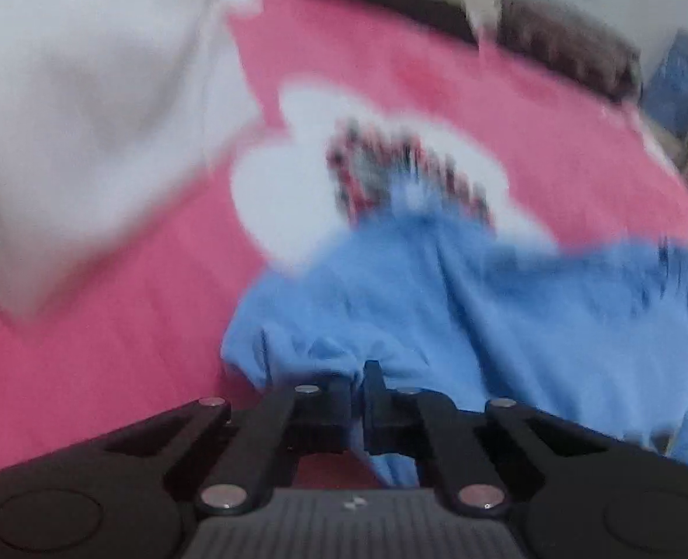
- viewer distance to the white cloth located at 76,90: 17.2 cm
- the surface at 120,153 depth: 21.0 cm
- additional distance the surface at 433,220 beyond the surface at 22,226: 7.0 cm
